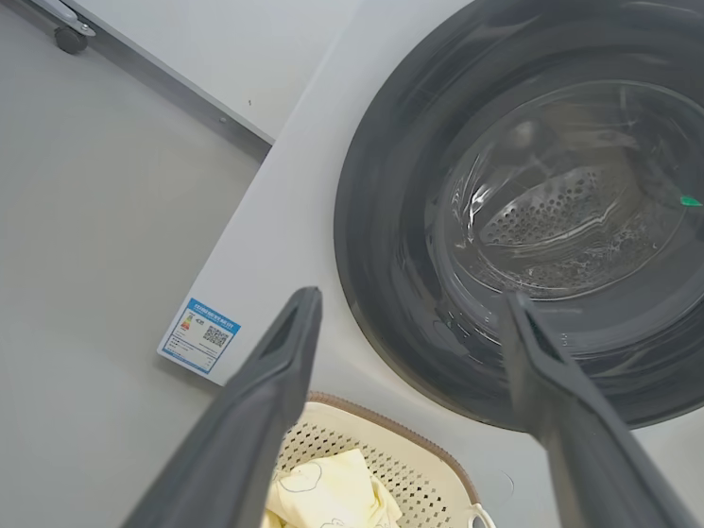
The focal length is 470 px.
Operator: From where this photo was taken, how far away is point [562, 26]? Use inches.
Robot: 12.5 inches
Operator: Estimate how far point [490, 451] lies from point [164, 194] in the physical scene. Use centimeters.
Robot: 67.5 centimeters
